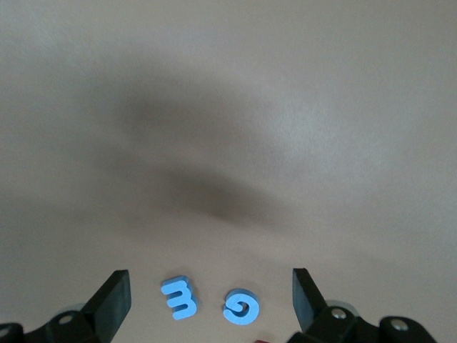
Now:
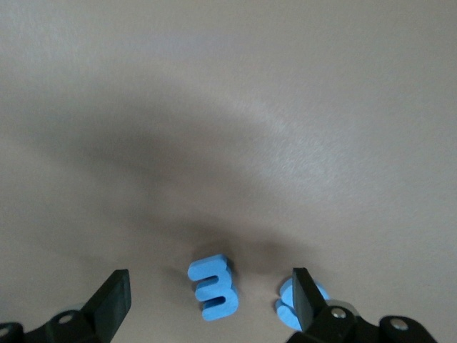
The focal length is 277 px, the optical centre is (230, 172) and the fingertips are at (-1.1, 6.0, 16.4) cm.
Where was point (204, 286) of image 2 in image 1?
[173, 297]
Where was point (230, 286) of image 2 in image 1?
[190, 297]
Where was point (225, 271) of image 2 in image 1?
[186, 288]
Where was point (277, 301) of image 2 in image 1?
[224, 305]
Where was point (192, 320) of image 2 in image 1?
[166, 320]
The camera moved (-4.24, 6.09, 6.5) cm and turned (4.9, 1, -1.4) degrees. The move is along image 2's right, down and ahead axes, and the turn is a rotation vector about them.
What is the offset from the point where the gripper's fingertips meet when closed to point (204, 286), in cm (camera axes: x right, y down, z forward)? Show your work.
In image 1: (173, 297)
Lens distortion: small
Without the rotation = (173, 297) rotated by (-4.9, -1, 1.4) degrees = (162, 326)
Disparity in x = 162 − 204 = -42 px
Pixels from centre = 162 − 230 = -68 px
Depth = (focal length × move right − pixels from centre × move ahead) ÷ disparity = (277 × (-4.24) − (-68) × 6.5) ÷ (-42) = (-1174.48 − (-442)) ÷ (-42) = -732.48 ÷ (-42) = 17.4 cm
Right of the camera = (x − centre x) × depth ÷ focal length = (204 − 230) × 17.4 ÷ 277 = -1.6 cm
Down from the camera = (y − centre y) × depth ÷ focal length = (286 − 172) × 17.4 ÷ 277 = 7.2 cm
From the fingertips = (right, down, depth) − fingertips = (-1.6, 7.2, 17.4) − (-1.1, 6.0, 16.4) = (-0.5, 1.2, 1.0) cm
Between the fingers? maybe
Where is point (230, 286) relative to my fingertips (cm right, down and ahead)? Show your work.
In image 1: (190, 297)
Lens distortion: small
Without the rotation = (190, 297) rotated by (-4.9, -1, 1.4) degrees = (180, 326)
Disparity in x = 180 − 230 = -50 px
Pixels from centre = 180 − 230 = -50 px
Depth = (focal length × move right − pixels from centre × move ahead) ÷ disparity = (277 × (-4.24) − (-50) × 6.5) ÷ (-50) = (-1174.48 − (-325)) ÷ (-50) = -849.48 ÷ (-50) = 17.0 cm
Right of the camera = (x − centre x) × depth ÷ focal length = (230 − 230) × 17.0 ÷ 277 = 0.0 cm
Down from the camera = (y − centre y) × depth ÷ focal length = (286 − 172) × 17.0 ÷ 277 = 7.0 cm
From the fingertips = (right, down, depth) − fingertips = (0.0, 7.0, 17.0) − (-1.1, 6.0, 16.4) = (1.1, 1.0, 0.6) cm
Between the fingers? maybe
